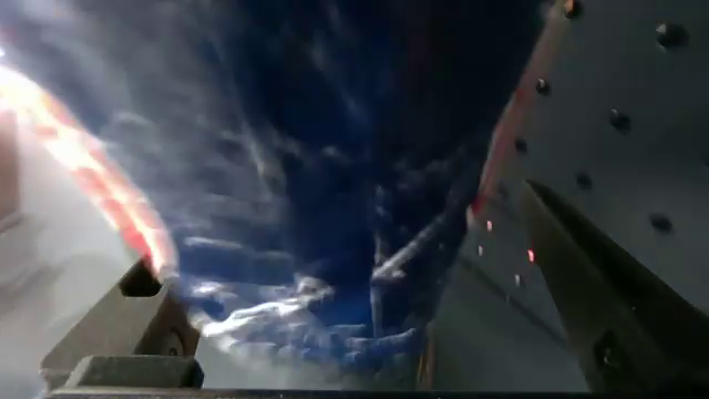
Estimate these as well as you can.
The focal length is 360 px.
Prompt: Is pixel (x=623, y=174) out past 11 inches from the camera? True or false?
Response: False

Prompt: Is pixel (x=483, y=304) out past 10 inches from the camera? True or false?
Response: False

Prompt: Is pixel (x=43, y=167) out past 6 inches from the camera? True or false?
Response: True

